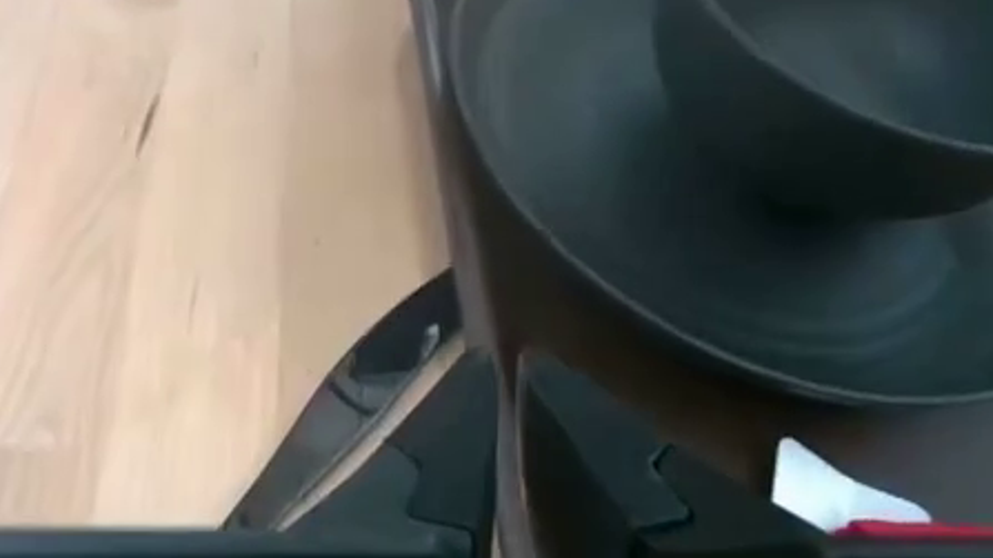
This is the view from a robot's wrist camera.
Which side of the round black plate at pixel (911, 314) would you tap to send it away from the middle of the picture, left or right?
left
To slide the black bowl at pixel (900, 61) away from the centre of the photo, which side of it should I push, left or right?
left
